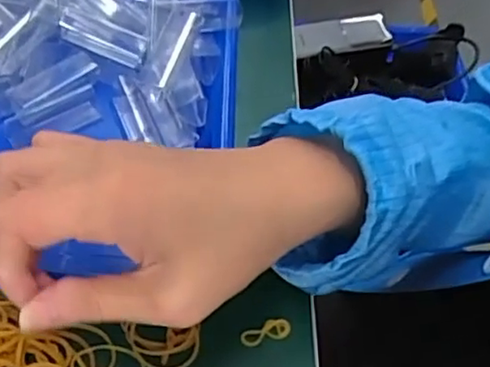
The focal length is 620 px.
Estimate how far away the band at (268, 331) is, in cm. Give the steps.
Opposite edges: (239, 339), (291, 326)
Actual size ≈ 2.5 cm
Apparent size = √((291 - 239)² + (339 - 326)²) = 54 px
Depth = focal length · actual size / apparent size = 620 · 2.5 / 54 = 28.7 cm
